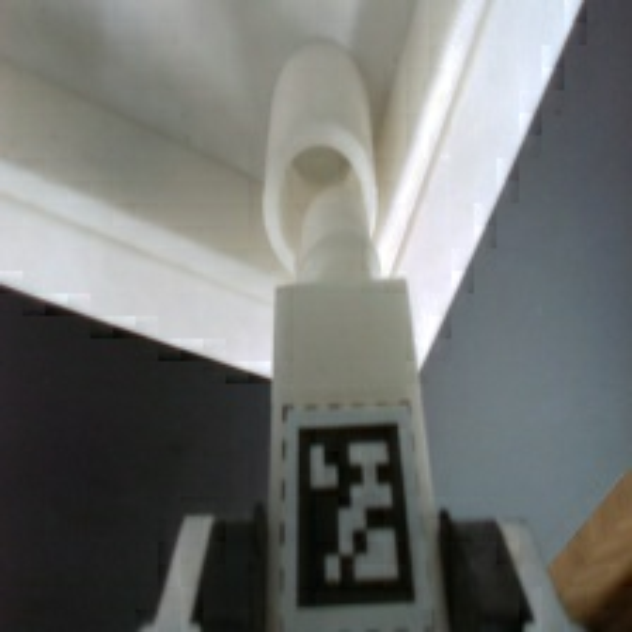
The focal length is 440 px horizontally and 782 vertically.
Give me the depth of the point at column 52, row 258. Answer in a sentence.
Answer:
Looking through the camera, the point at column 52, row 258 is about 13.7 cm away.
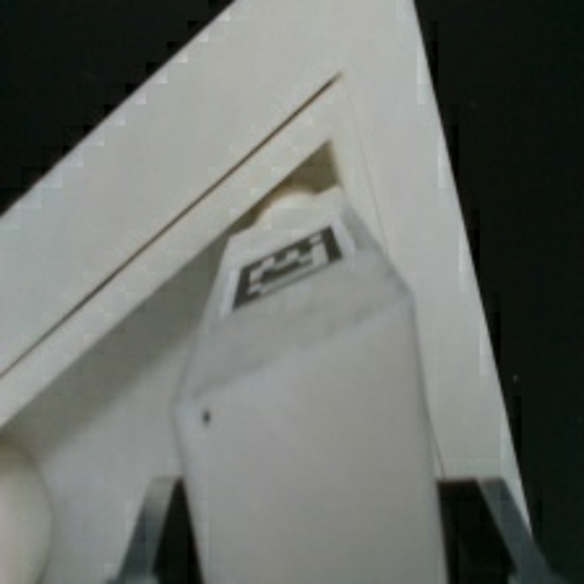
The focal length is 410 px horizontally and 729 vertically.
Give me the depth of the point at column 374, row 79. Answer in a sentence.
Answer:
Looking through the camera, the point at column 374, row 79 is about 10.7 cm away.
